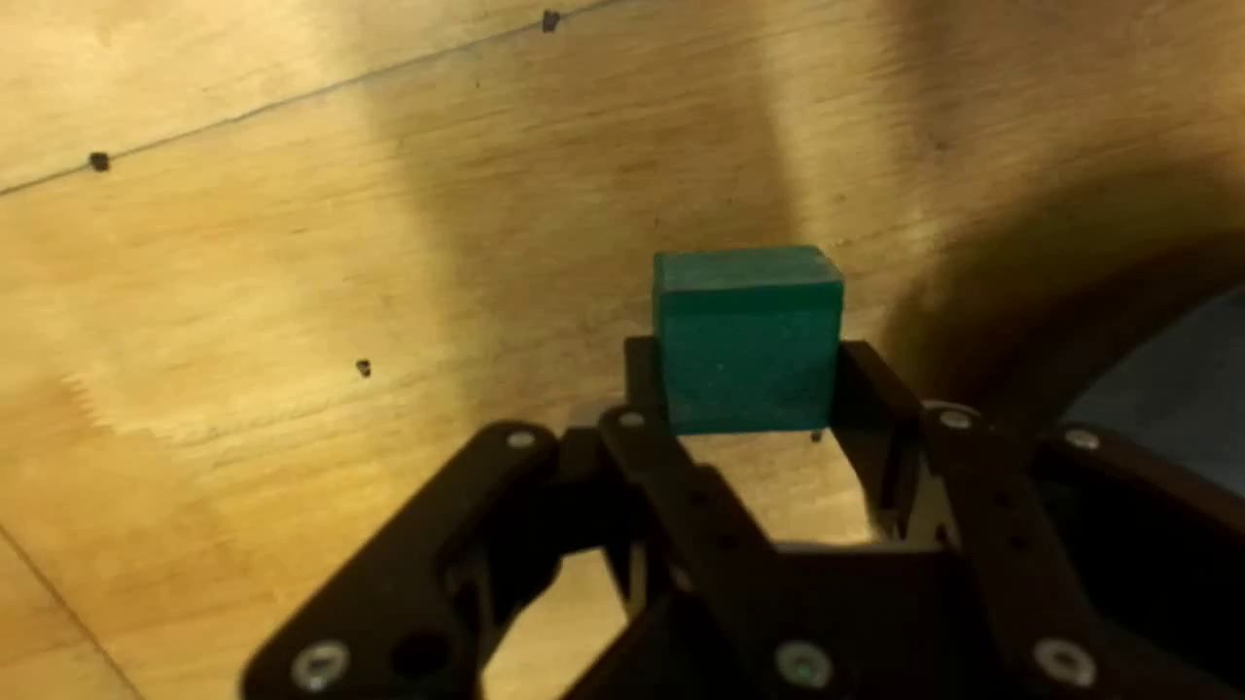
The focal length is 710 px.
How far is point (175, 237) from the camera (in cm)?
19.9
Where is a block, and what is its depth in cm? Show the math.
Location: (750, 360)
Edges: (657, 342), (839, 338)
Apparent span = sqrt((839 - 657)^2 + (342 - 338)^2) = 182 px
Real span: about 3.9 cm
Distance from the camera = focal length * real span / apparent span = 710 * 3.9 / 182 = 15.2 cm
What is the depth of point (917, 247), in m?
0.200
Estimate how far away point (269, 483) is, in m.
0.226
